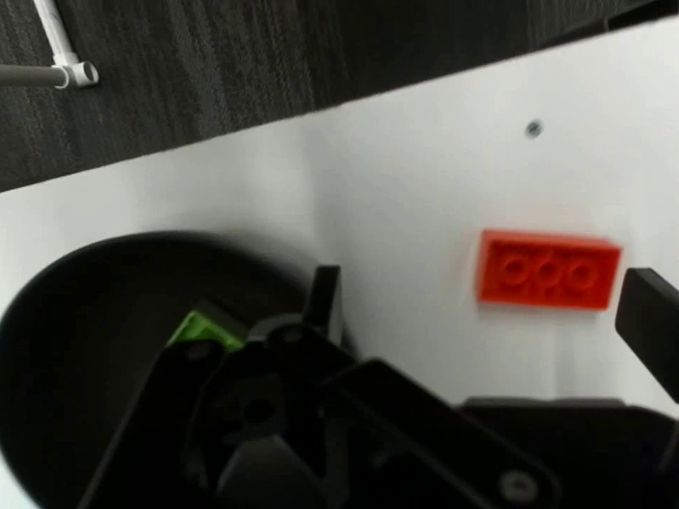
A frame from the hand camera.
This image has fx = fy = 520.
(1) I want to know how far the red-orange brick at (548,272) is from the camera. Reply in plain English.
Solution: Close to 25.1 centimeters.
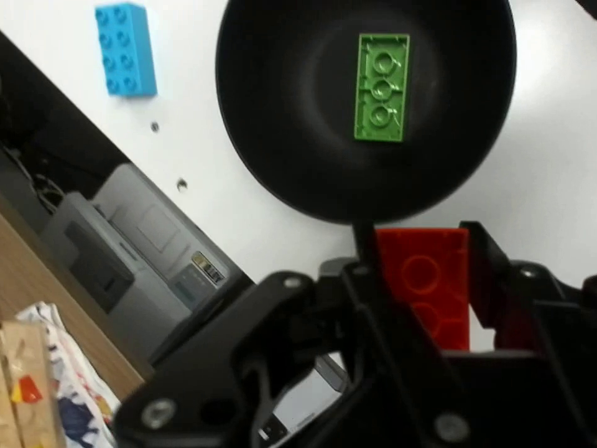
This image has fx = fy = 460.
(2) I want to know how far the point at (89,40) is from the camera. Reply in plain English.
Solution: Close to 38.9 centimeters.
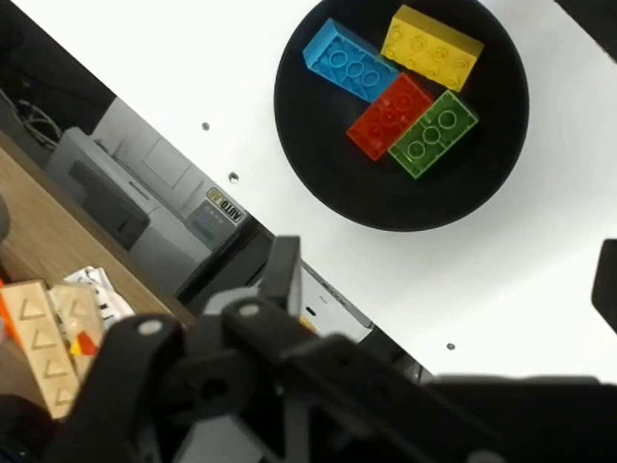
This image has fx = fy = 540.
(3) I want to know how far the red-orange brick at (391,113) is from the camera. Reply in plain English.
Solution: Close to 40.1 centimeters.
